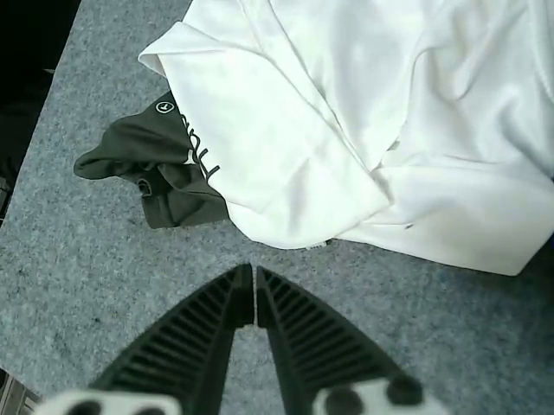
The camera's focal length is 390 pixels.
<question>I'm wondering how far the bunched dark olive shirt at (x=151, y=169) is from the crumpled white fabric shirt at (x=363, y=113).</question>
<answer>~14.2 cm</answer>
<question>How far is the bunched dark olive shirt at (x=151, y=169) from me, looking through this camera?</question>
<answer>Somewhere near 26.2 cm.</answer>
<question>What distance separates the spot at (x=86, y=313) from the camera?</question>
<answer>The camera is 31.0 cm from the spot at (x=86, y=313).</answer>
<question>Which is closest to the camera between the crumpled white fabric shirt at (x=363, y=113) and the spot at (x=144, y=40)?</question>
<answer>I'd say the crumpled white fabric shirt at (x=363, y=113).</answer>
